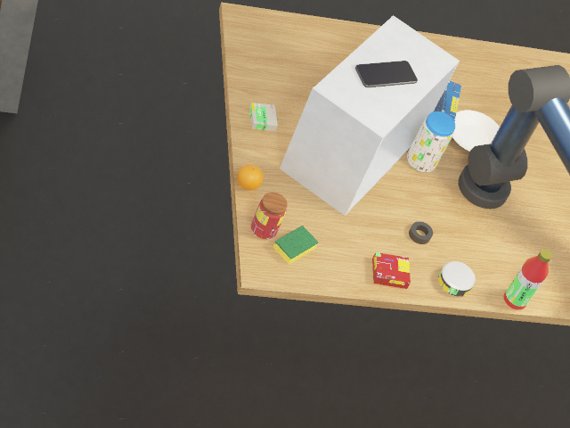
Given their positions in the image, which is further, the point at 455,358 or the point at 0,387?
the point at 455,358

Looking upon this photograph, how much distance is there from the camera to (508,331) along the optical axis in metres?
4.64

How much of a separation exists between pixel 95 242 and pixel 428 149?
1289 mm

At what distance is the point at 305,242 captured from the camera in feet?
11.04

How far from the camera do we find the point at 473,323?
4.62m

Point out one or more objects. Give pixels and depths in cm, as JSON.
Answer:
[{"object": "bottle", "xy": [528, 280], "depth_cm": 336.3}, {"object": "can", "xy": [456, 278], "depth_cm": 341.0}]

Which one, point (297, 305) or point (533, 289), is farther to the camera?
point (297, 305)

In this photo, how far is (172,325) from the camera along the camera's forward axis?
14.120 ft

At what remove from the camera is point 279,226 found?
3.35 meters

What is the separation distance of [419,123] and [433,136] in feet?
0.47

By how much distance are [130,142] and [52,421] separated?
1.09 meters

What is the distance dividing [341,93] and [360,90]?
51 millimetres

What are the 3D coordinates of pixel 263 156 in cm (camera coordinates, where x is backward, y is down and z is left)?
(-353.5, -14.2, 5.4)

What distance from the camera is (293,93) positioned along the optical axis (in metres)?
3.70

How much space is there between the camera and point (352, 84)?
10.994 feet

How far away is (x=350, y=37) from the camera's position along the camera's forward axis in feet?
12.77

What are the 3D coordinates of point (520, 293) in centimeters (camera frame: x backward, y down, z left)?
(-340.2, 18.9, -56.0)

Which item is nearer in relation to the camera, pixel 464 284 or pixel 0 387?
pixel 464 284
